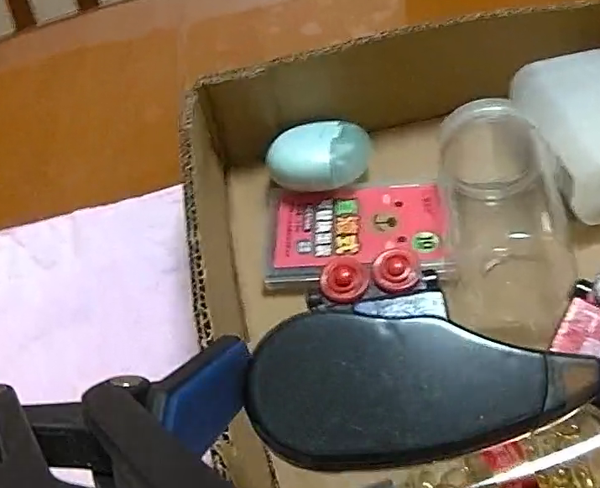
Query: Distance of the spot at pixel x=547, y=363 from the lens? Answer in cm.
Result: Approximately 13 cm.
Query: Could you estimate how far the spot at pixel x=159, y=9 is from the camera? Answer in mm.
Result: Depth: 495 mm.
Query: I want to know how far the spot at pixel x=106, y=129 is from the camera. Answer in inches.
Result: About 16 in.
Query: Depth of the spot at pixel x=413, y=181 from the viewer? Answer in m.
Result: About 0.32 m from the camera.
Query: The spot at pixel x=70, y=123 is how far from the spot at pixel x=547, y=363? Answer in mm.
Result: ~371 mm
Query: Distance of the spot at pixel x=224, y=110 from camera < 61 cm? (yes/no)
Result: Yes.
